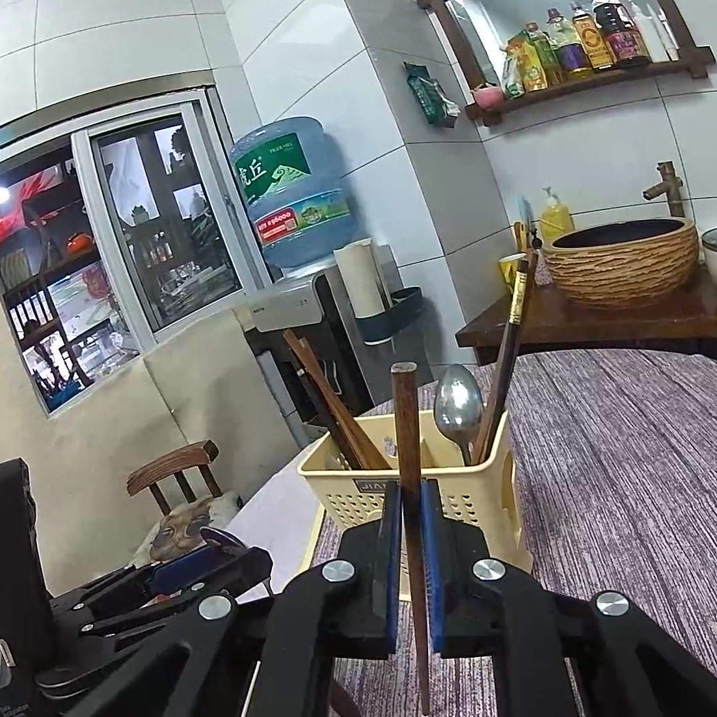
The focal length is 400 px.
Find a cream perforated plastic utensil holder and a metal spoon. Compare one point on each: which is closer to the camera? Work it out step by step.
Cream perforated plastic utensil holder: pixel (478, 496), depth ≈ 22.3 cm
Metal spoon: pixel (457, 396), depth ≈ 27.7 cm
Compare the depths: 22.3 < 27.7
Closer to the camera: cream perforated plastic utensil holder
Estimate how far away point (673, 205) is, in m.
0.777
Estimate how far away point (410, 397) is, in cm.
12.1
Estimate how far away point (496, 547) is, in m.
0.246
